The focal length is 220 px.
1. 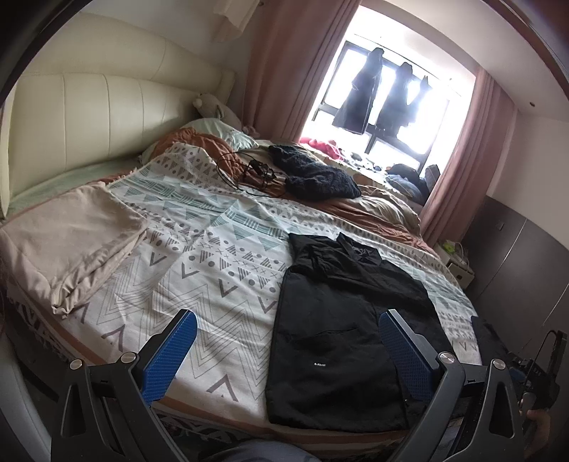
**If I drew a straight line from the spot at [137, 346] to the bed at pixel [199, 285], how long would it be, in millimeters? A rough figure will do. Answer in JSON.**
{"estimate_mm": 171}

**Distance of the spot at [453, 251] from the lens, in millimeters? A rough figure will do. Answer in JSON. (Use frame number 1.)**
{"estimate_mm": 1528}

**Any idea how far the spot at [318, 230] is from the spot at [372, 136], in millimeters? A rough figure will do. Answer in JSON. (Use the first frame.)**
{"estimate_mm": 2197}

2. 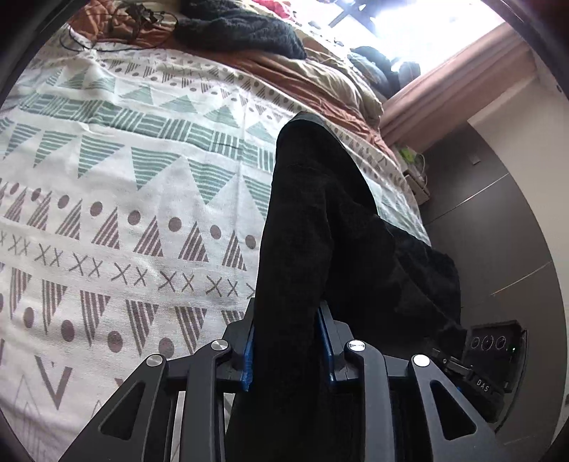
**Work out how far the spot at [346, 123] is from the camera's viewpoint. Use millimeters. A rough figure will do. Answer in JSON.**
{"estimate_mm": 645}

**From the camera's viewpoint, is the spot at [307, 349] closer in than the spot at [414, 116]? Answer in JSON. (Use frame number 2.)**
{"estimate": true}

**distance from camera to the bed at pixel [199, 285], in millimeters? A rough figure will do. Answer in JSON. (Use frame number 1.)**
{"estimate_mm": 371}

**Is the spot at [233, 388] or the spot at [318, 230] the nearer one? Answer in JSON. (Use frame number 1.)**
{"estimate": "spot at [233, 388]"}

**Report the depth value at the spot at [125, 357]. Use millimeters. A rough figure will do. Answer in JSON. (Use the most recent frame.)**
{"estimate_mm": 119}

